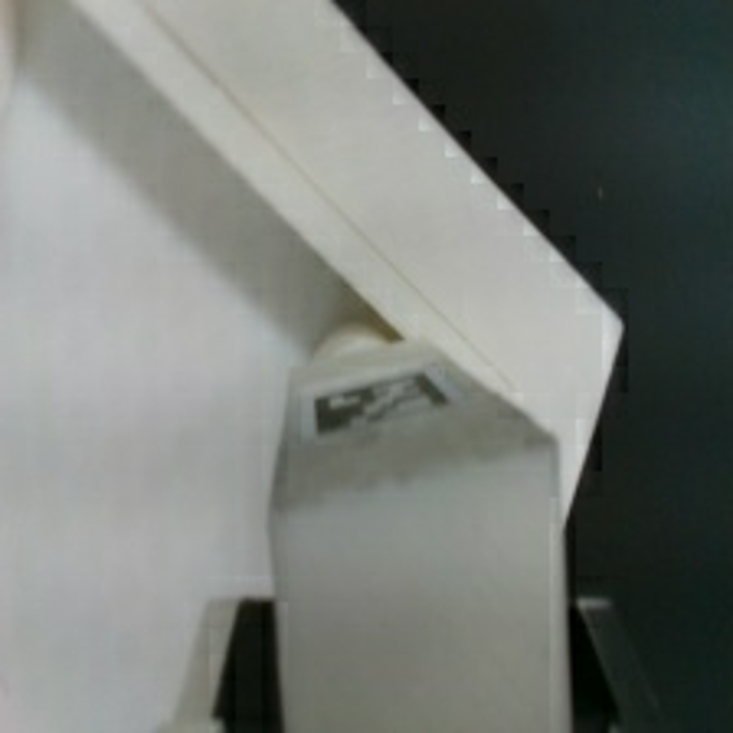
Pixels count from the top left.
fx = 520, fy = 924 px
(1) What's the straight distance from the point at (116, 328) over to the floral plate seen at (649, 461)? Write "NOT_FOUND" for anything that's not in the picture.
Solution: NOT_FOUND
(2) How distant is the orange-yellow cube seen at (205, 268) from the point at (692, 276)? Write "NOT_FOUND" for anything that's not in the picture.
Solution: NOT_FOUND
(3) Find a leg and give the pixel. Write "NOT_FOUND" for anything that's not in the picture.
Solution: (410, 541)
